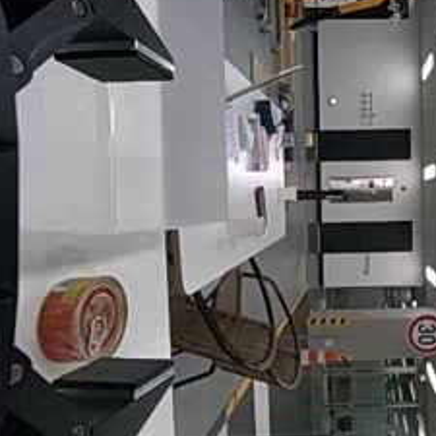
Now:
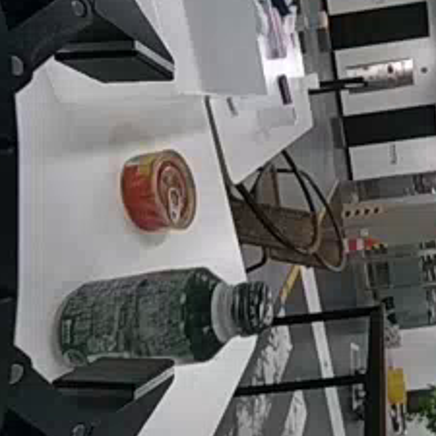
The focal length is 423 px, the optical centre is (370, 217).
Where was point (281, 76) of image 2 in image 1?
[259, 187]
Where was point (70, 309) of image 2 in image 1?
out of view
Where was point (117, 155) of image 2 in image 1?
[45, 279]
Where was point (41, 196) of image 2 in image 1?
out of view
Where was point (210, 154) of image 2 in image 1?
[158, 272]
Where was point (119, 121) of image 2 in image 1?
[58, 243]
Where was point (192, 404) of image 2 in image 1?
out of view
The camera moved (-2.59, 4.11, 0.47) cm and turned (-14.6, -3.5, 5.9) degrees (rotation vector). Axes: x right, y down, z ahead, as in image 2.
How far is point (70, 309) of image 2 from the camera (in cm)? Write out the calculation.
Same point in image 1: out of view, so can't triangulate
Depth by eye ≈ 27.4 cm
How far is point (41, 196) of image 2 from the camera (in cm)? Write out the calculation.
Same point in image 1: out of view, so can't triangulate
Depth by eye ≈ 27.8 cm
